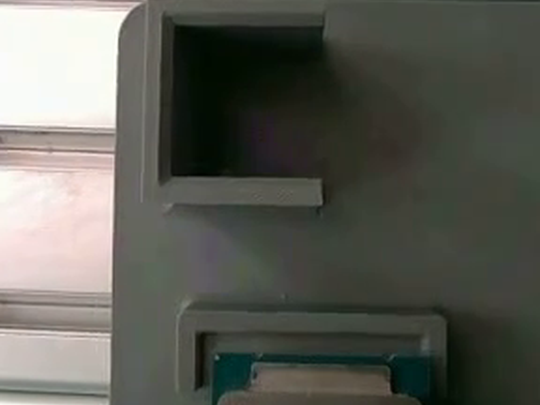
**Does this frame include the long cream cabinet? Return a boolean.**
False

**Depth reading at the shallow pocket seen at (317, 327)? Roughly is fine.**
Approx. 0.16 metres

